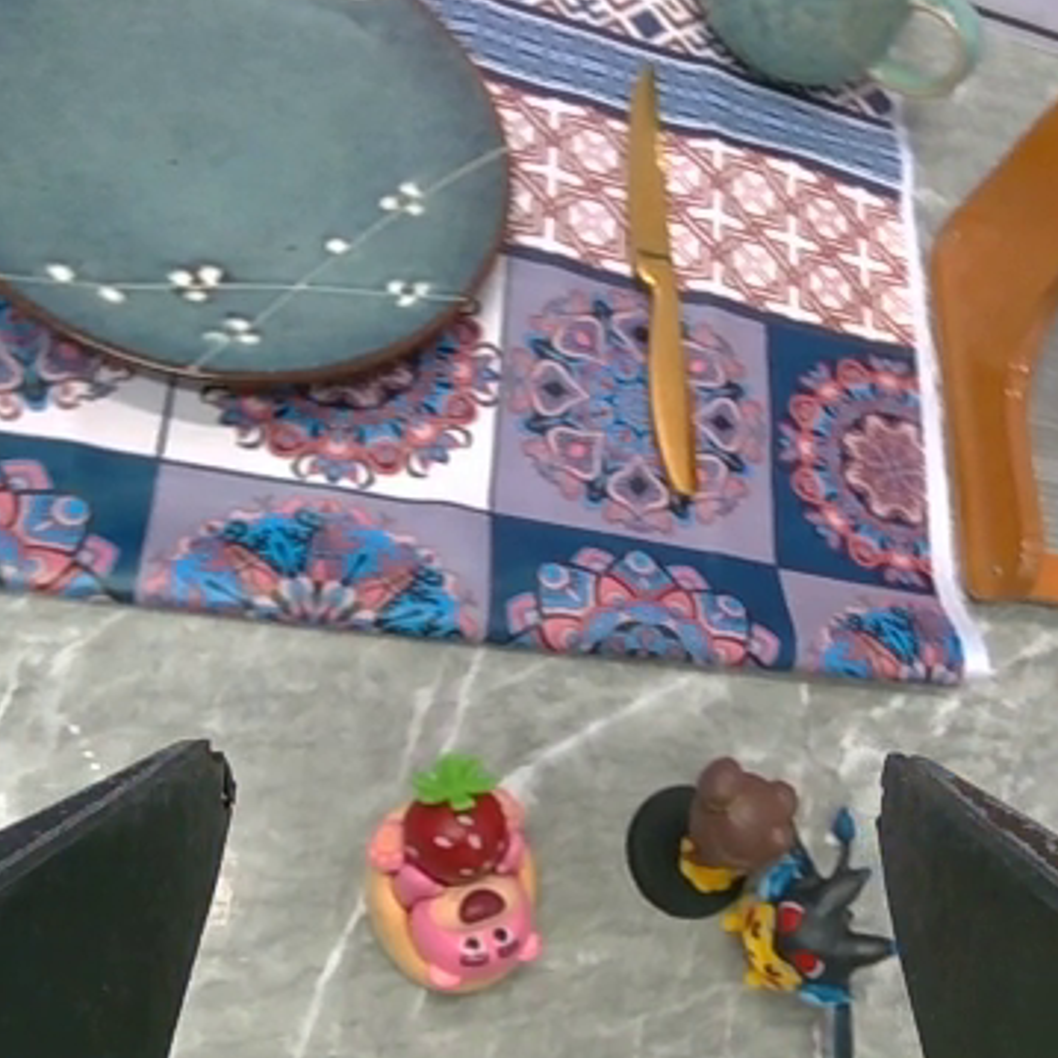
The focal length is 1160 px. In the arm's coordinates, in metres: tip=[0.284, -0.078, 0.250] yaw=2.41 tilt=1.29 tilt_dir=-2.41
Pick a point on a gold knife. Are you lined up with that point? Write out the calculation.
Gold knife: pixel (649, 249)
Going straight down, the gripper lands at: (320, 970)
Gap right in the picture ≈ 0.105 m
Gap up in the picture ≈ 0.298 m
Picture right, in the arm's axes = (cos(yaw), sin(yaw)) = (cos(2.41), sin(2.41)) = (-0.744, 0.668)
Picture up, in the arm's axes = (-sin(yaw), cos(yaw)) = (-0.668, -0.744)
Move = gap right × picture right + gap up × picture up = 0.105 × (-0.744, 0.668) + 0.298 × (-0.668, -0.744) = (-0.277, -0.152) m
New position = tip + move = (0.284, -0.078) + (-0.277, -0.152) = (0.007, -0.230) m
Distance to move = √((-0.277)² + (-0.152)²) = 0.316 m
Lined up (within 0.02 m)? 0.316 ≥ 0.02, so no
